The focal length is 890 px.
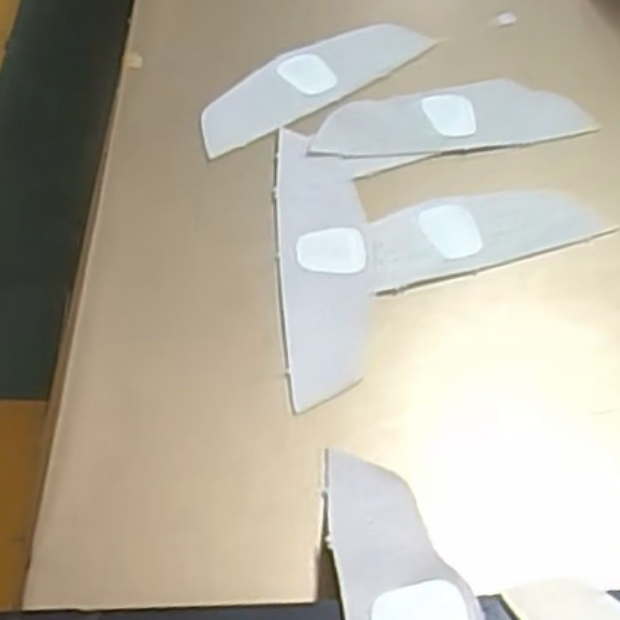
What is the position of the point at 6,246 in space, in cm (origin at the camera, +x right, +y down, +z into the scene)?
(-48.0, -10.1, 140.9)

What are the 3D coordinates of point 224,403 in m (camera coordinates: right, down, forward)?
(-0.043, 0.047, 0.452)

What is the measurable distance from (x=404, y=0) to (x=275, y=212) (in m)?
0.245

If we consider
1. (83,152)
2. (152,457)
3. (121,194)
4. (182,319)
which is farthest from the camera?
(83,152)

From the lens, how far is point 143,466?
0.425m

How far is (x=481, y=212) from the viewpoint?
526 mm

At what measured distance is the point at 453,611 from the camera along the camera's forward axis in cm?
36.7

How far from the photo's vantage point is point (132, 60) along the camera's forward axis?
58.8 cm

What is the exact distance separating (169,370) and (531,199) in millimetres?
242

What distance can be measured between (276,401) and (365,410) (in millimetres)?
45

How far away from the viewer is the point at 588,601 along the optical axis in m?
0.375

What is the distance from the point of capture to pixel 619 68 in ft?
2.053

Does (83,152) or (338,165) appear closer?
(338,165)

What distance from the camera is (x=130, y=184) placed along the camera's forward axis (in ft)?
1.780

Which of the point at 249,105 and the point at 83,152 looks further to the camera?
the point at 83,152

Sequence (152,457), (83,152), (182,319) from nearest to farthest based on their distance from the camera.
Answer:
(152,457)
(182,319)
(83,152)

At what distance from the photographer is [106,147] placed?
558 millimetres

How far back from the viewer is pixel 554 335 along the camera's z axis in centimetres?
48.2

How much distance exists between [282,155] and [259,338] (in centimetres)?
13.2

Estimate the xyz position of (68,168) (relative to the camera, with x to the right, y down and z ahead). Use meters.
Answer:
(-0.417, -0.245, 1.529)

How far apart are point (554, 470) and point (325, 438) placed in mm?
115

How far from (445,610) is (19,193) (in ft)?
4.196
